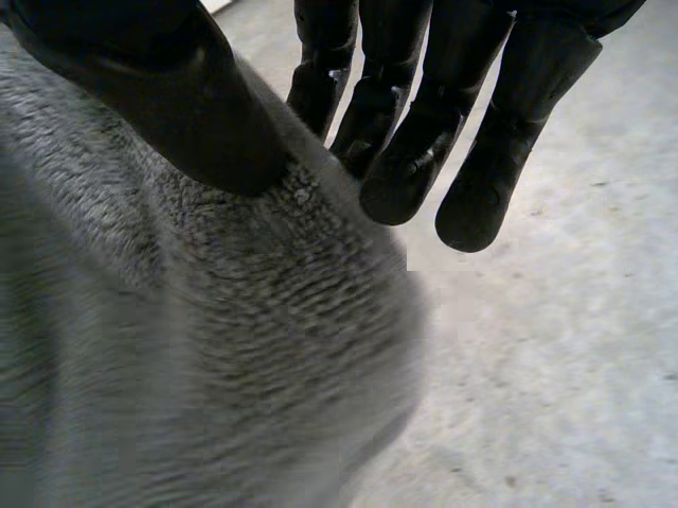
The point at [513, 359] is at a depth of 55 cm.
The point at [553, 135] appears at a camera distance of 71 cm.
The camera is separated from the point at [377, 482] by 49 cm.
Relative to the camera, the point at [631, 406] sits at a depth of 52 cm.
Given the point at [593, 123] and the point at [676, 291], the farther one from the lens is the point at [593, 123].
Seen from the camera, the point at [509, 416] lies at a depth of 52 cm.
